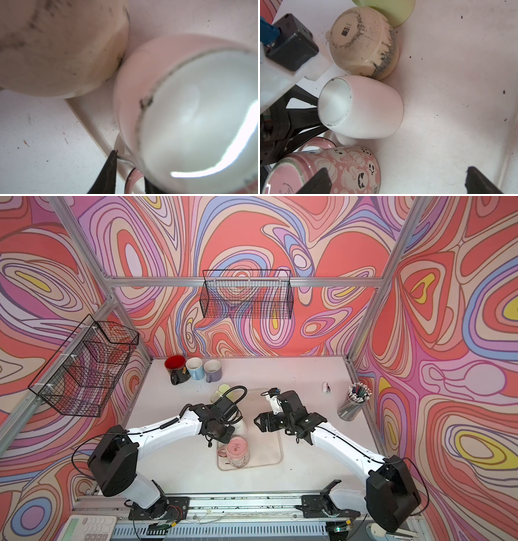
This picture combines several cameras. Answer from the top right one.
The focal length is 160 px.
**Question:** How far into the scene is the speckled beige mug @ (363, 43), counting from the camera?
**Answer:** Its depth is about 20.6cm.

**Question:** How long is the pale pink mug @ (366, 108)?
**Answer:** Estimated 11.6cm.

**Question:** Order the pale pink mug @ (366, 108) and the tray @ (472, 41) by distance to the camera: which is closest?
**Answer:** The pale pink mug sits closer.

